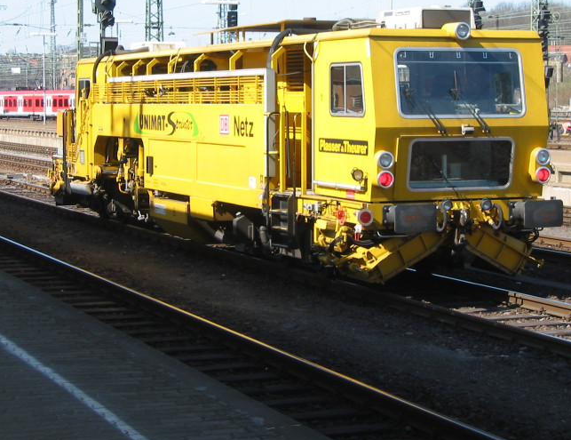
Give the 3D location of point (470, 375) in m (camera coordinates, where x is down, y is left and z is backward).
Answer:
(1.43, -1.70, -8.75)

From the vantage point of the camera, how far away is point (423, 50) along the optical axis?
11.3 m

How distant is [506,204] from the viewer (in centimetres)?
1193

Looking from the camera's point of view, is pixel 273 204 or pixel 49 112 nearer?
pixel 273 204

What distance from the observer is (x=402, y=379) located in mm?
8653

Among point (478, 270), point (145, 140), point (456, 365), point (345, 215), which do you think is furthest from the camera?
point (145, 140)

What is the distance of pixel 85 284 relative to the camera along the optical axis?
1345cm

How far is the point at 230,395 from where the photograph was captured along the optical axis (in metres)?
8.11

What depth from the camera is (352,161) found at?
11.4m

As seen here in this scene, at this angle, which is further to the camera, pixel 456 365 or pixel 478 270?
pixel 478 270

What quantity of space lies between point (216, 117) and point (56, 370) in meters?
6.16

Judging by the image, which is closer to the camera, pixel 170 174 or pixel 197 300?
pixel 197 300

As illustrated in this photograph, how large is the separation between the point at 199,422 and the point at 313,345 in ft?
9.39

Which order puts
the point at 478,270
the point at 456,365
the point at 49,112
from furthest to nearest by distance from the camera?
the point at 49,112
the point at 478,270
the point at 456,365

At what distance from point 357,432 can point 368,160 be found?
4545mm

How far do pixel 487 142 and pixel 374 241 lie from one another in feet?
6.48

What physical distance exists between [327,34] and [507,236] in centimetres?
343

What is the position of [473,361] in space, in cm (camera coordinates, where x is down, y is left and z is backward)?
(137, -183, -924)

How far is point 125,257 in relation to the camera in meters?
16.3

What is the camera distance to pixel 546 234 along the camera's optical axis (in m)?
18.6

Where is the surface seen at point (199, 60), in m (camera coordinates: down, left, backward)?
(-2.51, 1.36, -15.04)

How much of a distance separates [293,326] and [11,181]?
71.4 ft

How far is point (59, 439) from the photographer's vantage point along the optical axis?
6885 millimetres
